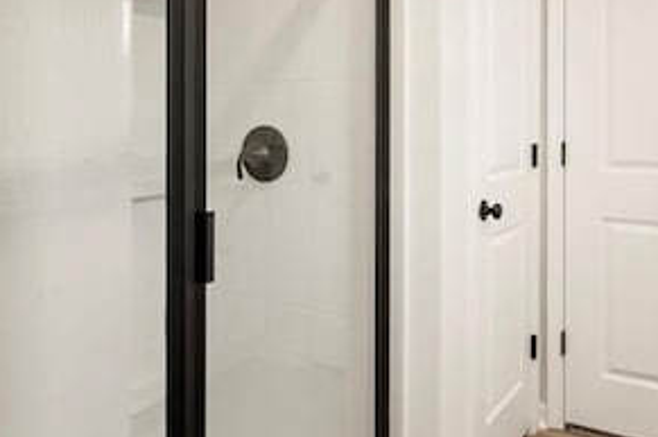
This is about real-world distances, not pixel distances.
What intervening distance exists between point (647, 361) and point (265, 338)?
1.58m

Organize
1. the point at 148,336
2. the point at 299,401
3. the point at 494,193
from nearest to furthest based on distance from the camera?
the point at 148,336
the point at 299,401
the point at 494,193

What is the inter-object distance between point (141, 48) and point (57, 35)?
240 millimetres

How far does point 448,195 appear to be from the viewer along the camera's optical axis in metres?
1.80

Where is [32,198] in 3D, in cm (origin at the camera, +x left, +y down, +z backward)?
(68, -5, -155)

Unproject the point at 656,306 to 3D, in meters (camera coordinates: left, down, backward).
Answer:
(-1.19, 0.31, -2.39)

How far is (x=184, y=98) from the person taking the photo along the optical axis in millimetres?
1164

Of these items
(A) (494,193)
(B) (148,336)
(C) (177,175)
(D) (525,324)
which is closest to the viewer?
(C) (177,175)

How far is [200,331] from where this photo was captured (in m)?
1.26

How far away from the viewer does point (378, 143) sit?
179 cm

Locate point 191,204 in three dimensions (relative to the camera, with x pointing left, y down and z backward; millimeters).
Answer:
(246, -29, -1198)

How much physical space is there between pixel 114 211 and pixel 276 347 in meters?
0.50

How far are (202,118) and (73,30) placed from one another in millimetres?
538

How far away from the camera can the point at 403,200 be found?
1821 millimetres

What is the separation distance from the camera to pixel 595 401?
2549mm

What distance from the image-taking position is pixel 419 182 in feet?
5.91

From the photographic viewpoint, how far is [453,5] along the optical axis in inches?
69.5

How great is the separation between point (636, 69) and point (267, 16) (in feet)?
4.97

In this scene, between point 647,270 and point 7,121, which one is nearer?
point 7,121

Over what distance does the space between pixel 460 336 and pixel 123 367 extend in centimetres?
91

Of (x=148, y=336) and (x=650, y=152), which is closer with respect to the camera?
(x=148, y=336)

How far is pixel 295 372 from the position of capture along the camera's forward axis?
1687mm

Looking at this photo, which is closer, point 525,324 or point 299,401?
point 299,401
